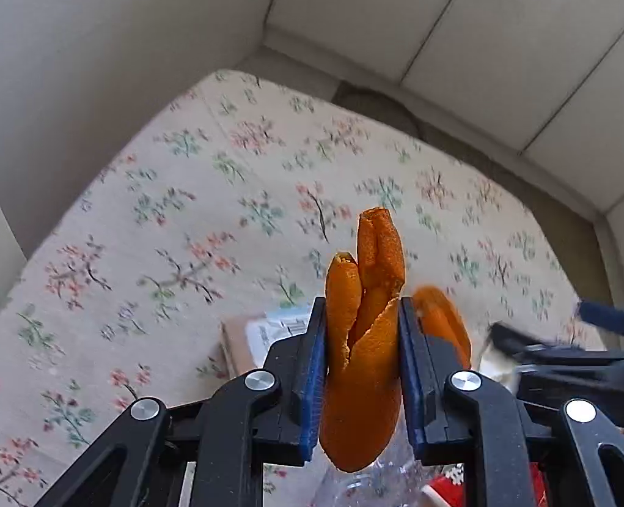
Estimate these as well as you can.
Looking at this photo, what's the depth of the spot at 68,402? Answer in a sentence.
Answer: The spot at 68,402 lies at roughly 19.1cm from the camera.
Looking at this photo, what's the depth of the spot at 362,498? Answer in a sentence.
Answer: The spot at 362,498 lies at roughly 19.7cm from the camera.
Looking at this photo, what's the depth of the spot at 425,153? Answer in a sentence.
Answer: The spot at 425,153 lies at roughly 42.3cm from the camera.
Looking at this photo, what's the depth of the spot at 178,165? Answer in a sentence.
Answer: The spot at 178,165 lies at roughly 31.3cm from the camera.
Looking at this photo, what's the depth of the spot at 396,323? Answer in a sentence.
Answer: The spot at 396,323 lies at roughly 10.5cm from the camera.
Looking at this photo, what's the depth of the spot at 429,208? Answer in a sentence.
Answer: The spot at 429,208 lies at roughly 37.5cm from the camera.
